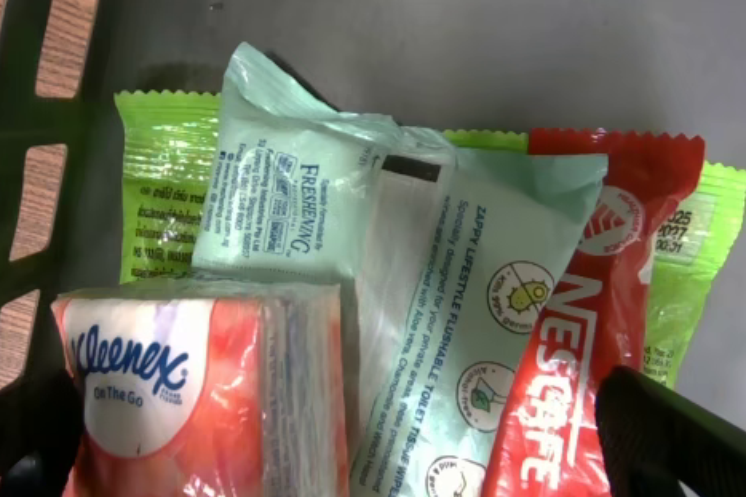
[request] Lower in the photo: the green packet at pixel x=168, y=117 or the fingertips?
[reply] The fingertips are lower in the photo.
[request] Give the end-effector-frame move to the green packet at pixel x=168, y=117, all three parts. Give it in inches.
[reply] You'd move 1.6 in to the left, 1.5 in up and 1.9 in forward.
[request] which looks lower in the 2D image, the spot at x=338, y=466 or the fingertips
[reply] In the 2D image, the spot at x=338, y=466 appears lower than the fingertips.
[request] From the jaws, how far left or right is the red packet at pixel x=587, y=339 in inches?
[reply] 2.1 in to the right to line up with the red packet at pixel x=587, y=339.
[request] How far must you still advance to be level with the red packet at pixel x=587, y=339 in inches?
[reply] Approx. 0.6 in.
